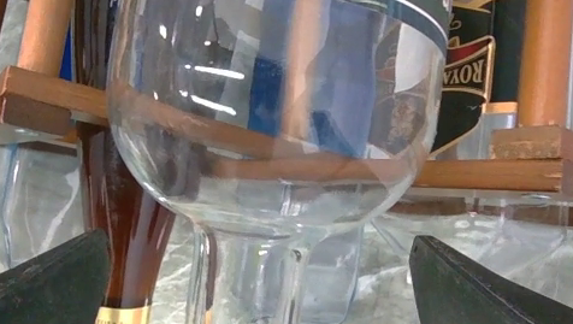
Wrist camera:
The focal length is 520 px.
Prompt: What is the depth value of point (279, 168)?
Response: 5 inches

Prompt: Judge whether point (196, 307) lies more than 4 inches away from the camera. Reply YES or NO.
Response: YES

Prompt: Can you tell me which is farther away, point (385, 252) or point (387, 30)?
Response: point (385, 252)

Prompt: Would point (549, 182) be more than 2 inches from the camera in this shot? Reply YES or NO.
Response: YES

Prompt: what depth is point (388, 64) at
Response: 5 inches

